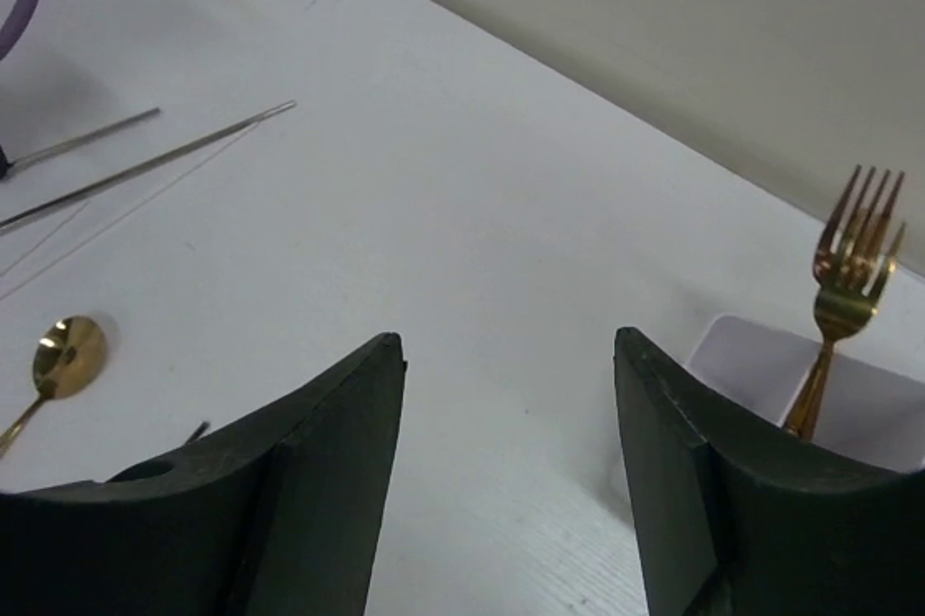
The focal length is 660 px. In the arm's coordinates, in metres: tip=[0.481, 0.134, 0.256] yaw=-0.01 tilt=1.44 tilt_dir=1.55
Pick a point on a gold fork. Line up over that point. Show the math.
Gold fork: pixel (849, 268)
Where the gripper would land: (493, 530)
Offset right in the picture ≈ 0.148 m
Offset up in the picture ≈ 0.082 m
Picture right, in the arm's axes = (cos(yaw), sin(yaw)) = (cos(-0.01), sin(-0.01)) = (1.000, -0.010)
Picture up, in the arm's axes = (-sin(yaw), cos(yaw)) = (0.010, 1.000)
Move = offset right × picture right + offset up × picture up = 0.148 × (1.000, -0.010) + 0.082 × (0.010, 1.000) = (0.149, 0.081) m
Target = tip + move = (0.481, 0.134) + (0.149, 0.081) = (0.630, 0.215) m
Length of the move = √(0.149² + 0.081²) = 0.170 m
Lined up already (within 0.02 m)? 0.170 ≥ 0.02, so no
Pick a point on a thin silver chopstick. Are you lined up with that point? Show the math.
Thin silver chopstick: pixel (177, 152)
Where the gripper would land: (493, 530)
Offset right in the picture ≈ -0.226 m
Offset up in the picture ≈ 0.242 m
Picture right, in the arm's axes = (cos(yaw), sin(yaw)) = (cos(-0.01), sin(-0.01)) = (1.000, -0.010)
Picture up, in the arm's axes = (-sin(yaw), cos(yaw)) = (0.010, 1.000)
Move = offset right × picture right + offset up × picture up = -0.226 × (1.000, -0.010) + 0.242 × (0.010, 1.000) = (-0.224, 0.244) m
Target = tip + move = (0.481, 0.134) + (-0.224, 0.244) = (0.257, 0.378) m
Length of the move = √((-0.224)² + 0.244²) = 0.331 m
Lined up (within 0.02 m)? 0.331 ≥ 0.02, so no
